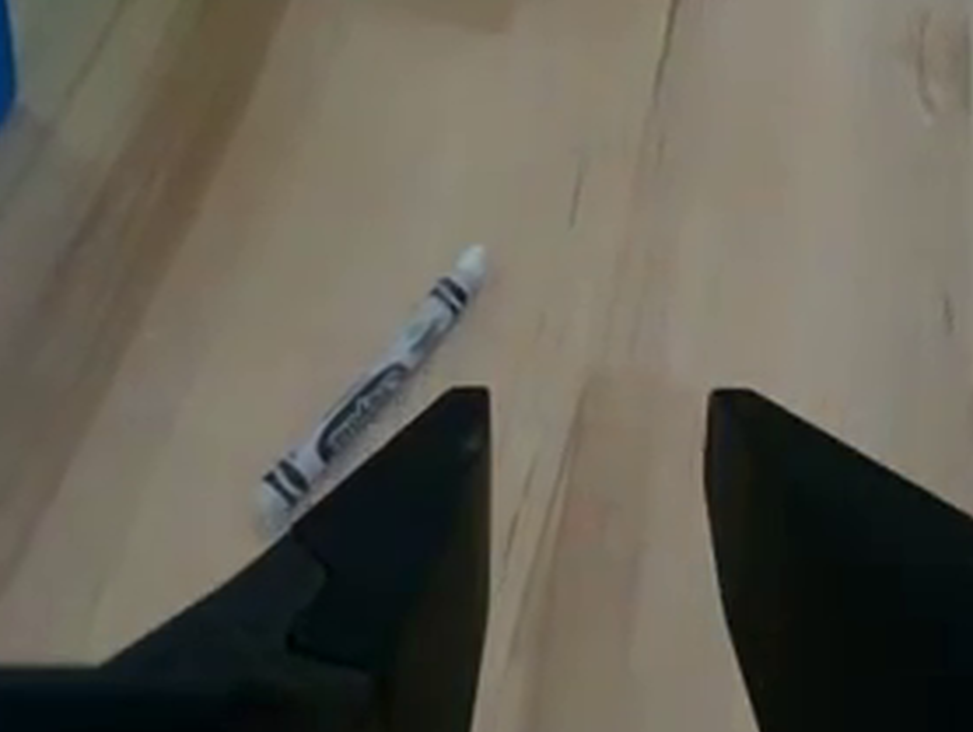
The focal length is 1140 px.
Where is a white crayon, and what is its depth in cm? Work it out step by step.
Position in the image: (404, 351)
Edges: (261, 516), (486, 256)
Apparent span = sqrt((486 - 261)^2 + (516 - 256)^2) = 344 px
Actual span ≈ 8.4 cm
Distance from the camera = focal length * actual span / apparent span = 1140 * 8.4 / 344 = 27.8 cm
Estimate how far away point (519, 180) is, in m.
0.31
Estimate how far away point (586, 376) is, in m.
0.28
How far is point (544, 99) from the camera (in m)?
0.33
